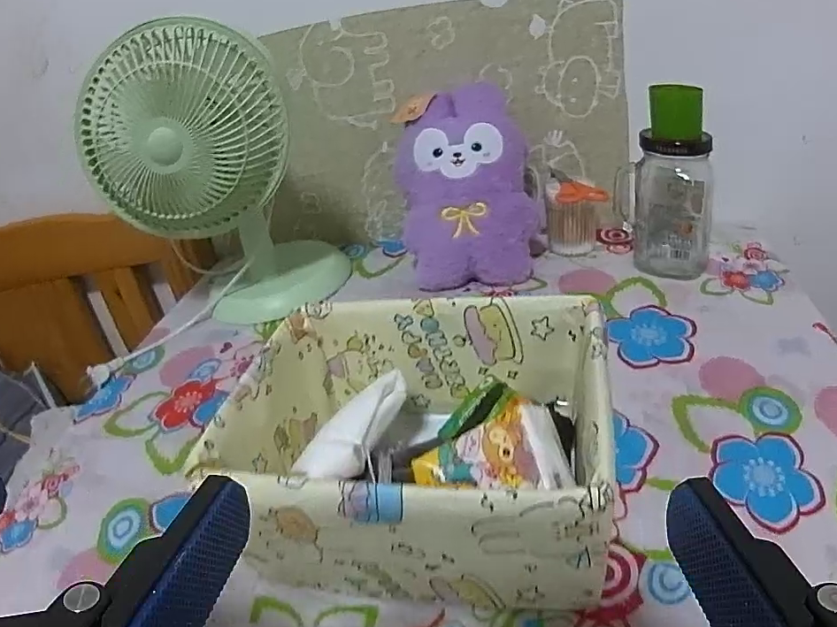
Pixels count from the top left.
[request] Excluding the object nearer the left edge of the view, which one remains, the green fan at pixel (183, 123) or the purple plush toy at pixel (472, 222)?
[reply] The purple plush toy.
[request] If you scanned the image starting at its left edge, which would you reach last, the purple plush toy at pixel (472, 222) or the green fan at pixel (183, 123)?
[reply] The purple plush toy.
